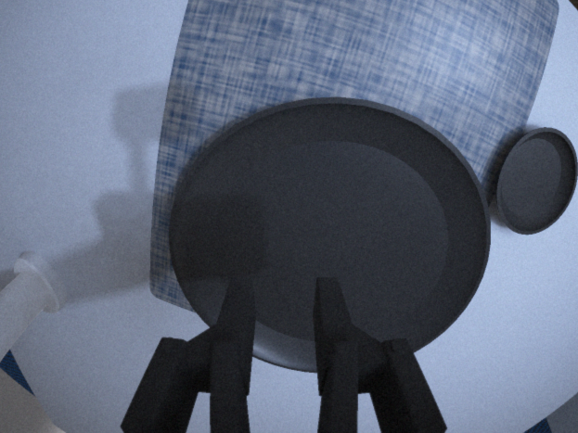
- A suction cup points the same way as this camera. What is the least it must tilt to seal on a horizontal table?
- around 27 deg
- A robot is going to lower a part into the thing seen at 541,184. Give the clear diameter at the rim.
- around 8.0 cm
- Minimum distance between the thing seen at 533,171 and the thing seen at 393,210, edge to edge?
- around 1.5 cm
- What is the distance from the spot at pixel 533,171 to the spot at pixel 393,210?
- around 12.2 cm
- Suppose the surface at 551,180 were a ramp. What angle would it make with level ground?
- around 0 deg
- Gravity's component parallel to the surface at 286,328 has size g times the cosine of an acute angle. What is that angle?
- around 90 deg
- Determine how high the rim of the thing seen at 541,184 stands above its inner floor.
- around 1.1 cm
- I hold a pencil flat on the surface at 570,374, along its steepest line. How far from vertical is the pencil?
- around 90 deg
